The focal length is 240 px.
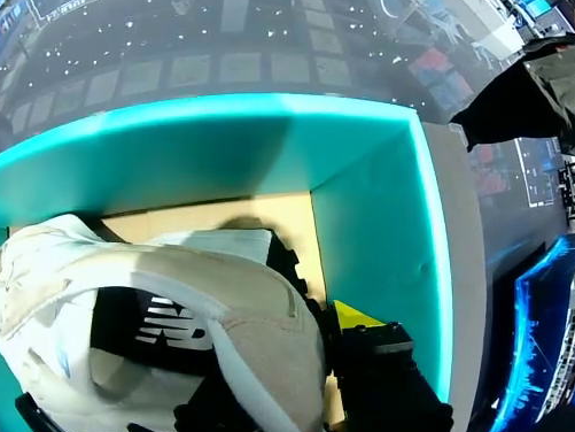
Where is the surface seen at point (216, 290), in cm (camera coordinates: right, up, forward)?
(-2.2, -2.3, 7.1)

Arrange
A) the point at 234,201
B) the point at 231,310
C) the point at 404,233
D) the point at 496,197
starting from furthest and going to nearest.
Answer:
1. the point at 496,197
2. the point at 234,201
3. the point at 404,233
4. the point at 231,310

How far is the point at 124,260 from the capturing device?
2.86 inches

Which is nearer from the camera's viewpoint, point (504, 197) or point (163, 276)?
point (163, 276)

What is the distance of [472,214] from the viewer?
28.8cm

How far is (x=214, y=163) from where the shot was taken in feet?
0.372

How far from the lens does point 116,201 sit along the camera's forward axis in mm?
140

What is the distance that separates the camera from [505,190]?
4.708 ft

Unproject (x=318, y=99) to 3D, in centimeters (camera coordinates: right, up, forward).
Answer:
(1.0, 4.2, 8.0)

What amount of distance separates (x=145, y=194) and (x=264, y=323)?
0.400ft

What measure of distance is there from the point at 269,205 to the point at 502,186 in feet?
7.098

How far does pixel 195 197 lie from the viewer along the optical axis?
17.1 cm

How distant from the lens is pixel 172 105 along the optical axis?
0.068 m

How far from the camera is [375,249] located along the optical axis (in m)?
0.128

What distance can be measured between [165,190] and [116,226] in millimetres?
81

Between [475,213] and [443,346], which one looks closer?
[443,346]

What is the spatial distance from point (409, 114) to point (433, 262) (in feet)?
0.211

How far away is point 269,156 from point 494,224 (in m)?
1.959

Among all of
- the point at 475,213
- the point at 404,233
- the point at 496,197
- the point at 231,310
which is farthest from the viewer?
the point at 496,197

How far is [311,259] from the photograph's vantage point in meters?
0.211

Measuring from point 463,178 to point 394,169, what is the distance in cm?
28.3

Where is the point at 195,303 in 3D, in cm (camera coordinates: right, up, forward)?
(-2.8, -2.6, 6.7)

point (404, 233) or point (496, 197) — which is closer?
point (404, 233)
